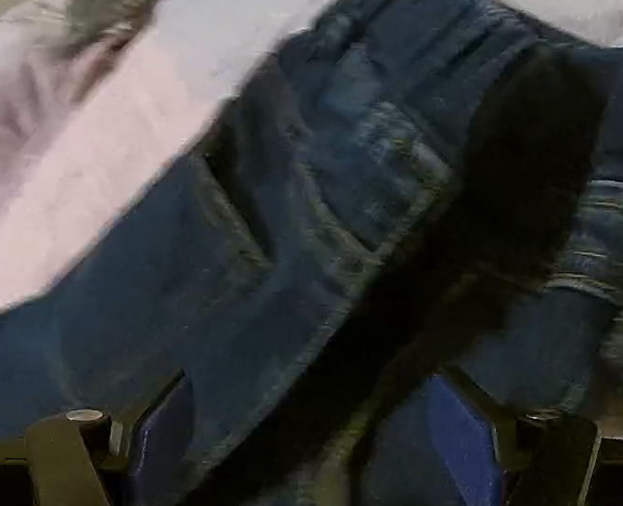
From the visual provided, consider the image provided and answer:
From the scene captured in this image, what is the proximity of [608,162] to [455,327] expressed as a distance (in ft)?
0.203

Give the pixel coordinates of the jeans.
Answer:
(361, 168)

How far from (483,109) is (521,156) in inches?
0.72

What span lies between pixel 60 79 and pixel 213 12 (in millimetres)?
214

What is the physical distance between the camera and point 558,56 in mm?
180

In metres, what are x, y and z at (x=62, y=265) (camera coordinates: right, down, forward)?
(-0.187, 0.011, 0.497)

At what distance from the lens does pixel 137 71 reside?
55.9 centimetres

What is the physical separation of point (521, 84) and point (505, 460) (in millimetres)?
121

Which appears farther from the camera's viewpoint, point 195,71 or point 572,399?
point 195,71

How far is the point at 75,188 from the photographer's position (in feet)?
1.779

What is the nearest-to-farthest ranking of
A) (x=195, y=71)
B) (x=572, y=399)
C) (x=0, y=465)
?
(x=0, y=465)
(x=572, y=399)
(x=195, y=71)

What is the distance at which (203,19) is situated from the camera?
51.0 centimetres

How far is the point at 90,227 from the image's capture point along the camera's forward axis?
488mm

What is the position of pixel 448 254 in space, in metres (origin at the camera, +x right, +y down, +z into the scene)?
(0.039, 0.001, 0.194)

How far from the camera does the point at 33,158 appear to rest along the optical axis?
0.645 meters

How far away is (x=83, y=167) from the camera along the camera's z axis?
54.8 cm

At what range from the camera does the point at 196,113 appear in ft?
1.481

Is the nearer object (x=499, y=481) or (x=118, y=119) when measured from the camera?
(x=499, y=481)
